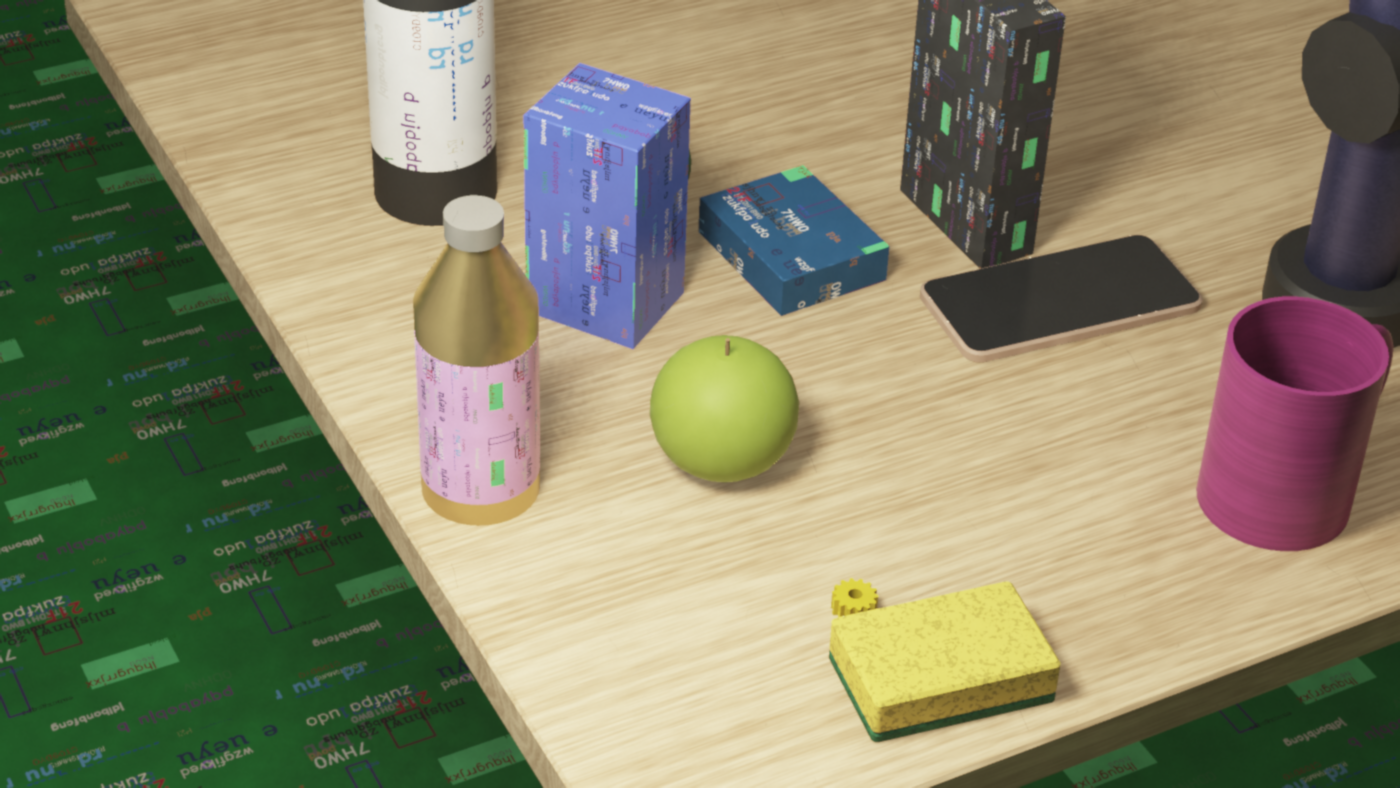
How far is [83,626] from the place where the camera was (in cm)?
239.1

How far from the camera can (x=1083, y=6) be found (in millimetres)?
1844

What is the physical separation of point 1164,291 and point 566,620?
443 mm

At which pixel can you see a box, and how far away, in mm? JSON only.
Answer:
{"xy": [606, 203], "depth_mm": 1477}

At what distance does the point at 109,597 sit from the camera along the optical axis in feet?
7.94

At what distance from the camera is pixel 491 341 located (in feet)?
4.38

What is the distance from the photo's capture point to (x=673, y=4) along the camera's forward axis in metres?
1.83

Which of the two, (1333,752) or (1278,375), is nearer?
(1278,375)

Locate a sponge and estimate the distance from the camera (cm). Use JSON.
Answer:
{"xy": [943, 661], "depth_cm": 130.5}

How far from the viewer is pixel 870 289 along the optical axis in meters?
1.58

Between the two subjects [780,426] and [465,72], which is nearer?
[780,426]

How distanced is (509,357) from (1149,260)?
0.45 meters

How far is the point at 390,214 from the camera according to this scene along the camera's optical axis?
162.6 cm

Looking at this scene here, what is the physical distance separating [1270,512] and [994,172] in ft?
0.91

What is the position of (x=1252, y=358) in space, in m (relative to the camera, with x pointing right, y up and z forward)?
(0.296, 0.019, 1.431)

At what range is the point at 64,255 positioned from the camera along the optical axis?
2.82 metres

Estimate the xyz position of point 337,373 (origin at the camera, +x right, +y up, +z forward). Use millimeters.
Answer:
(-205, 12, 1507)

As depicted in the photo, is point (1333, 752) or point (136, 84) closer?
point (136, 84)

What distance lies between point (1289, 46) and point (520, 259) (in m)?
0.57
